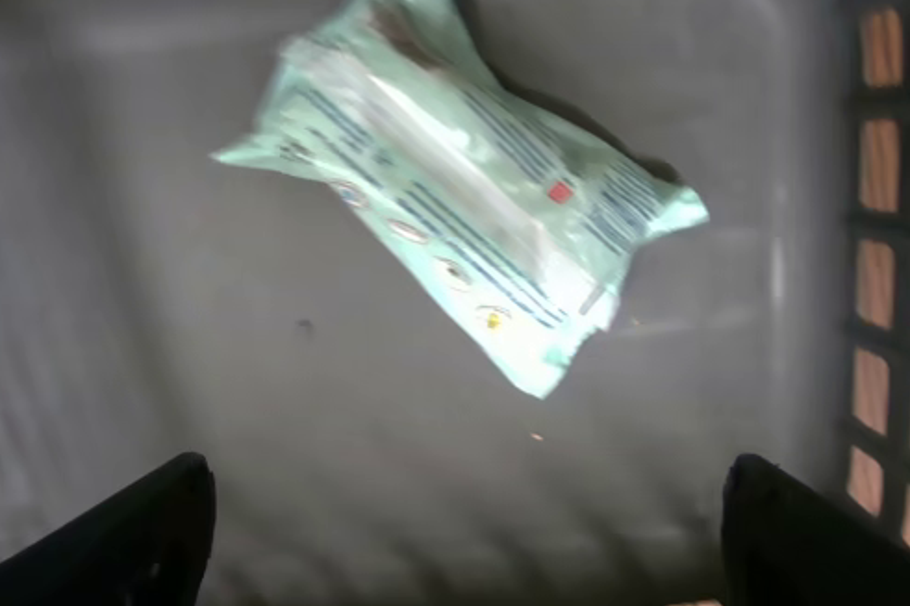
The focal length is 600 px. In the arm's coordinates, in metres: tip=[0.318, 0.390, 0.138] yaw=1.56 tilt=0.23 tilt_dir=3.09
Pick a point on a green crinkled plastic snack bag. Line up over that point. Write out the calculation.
Green crinkled plastic snack bag: pixel (514, 210)
Where the gripper would land: (454, 299)
Offset right in the image ≈ 0.016 m
Offset up in the image ≈ 0.035 m
Image right, in the arm's axes = (cos(yaw), sin(yaw)) = (cos(1.56), sin(1.56)) = (0.011, 1.000)
Image up, in the arm's axes = (-sin(yaw), cos(yaw)) = (-1.000, 0.011)
Move = offset right * image right + offset up * image up = 0.016 * (0.011, 1.000) + 0.035 * (-1.000, 0.011) = (-0.035, 0.016) m
New position = tip + move = (0.318, 0.390) + (-0.035, 0.016) = (0.283, 0.406) m
Distance to move = sqrt((-0.035)^2 + 0.016^2) = 0.038 m
Already lined up (within 0.02 m)? 0.038 >= 0.02, so no
